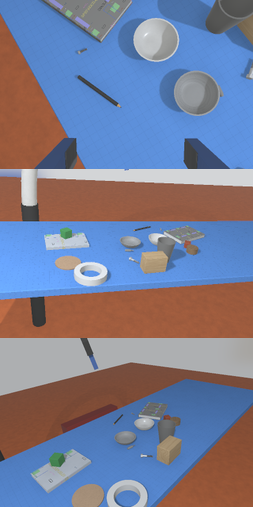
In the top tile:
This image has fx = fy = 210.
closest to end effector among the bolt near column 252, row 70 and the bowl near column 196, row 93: the bowl
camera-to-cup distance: 423 millimeters
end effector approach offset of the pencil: 302 millimeters
